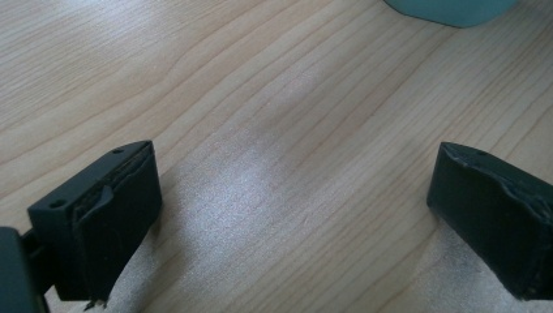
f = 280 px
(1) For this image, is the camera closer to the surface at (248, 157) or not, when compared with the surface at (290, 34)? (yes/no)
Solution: yes
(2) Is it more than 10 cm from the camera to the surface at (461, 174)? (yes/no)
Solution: no
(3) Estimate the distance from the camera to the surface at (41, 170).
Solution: approx. 10 cm
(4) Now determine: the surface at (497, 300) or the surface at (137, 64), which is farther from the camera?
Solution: the surface at (137, 64)
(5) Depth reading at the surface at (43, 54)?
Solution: approx. 12 cm
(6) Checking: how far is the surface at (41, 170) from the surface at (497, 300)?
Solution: approx. 16 cm
